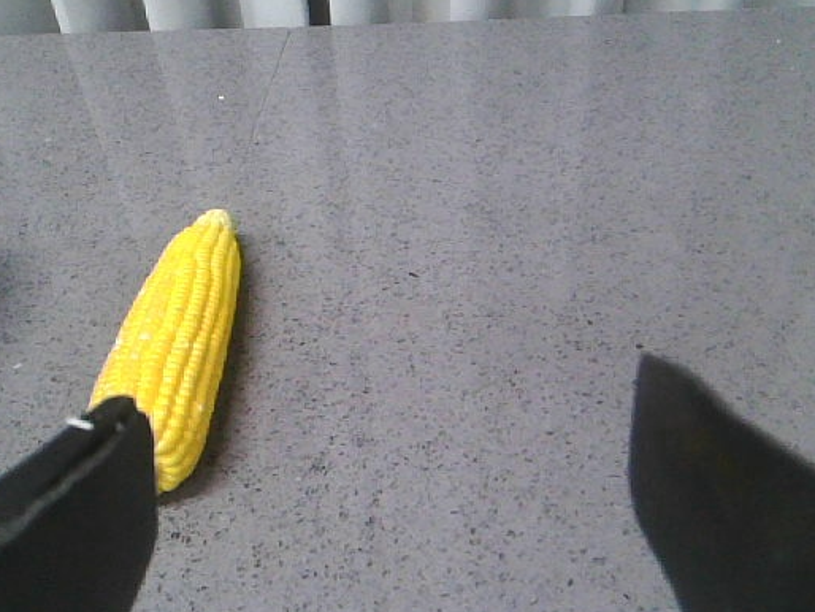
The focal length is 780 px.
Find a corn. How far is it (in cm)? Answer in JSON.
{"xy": [167, 357], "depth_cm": 33.7}
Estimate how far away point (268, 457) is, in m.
0.348
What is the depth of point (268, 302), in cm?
43.1
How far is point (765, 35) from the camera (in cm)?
66.6
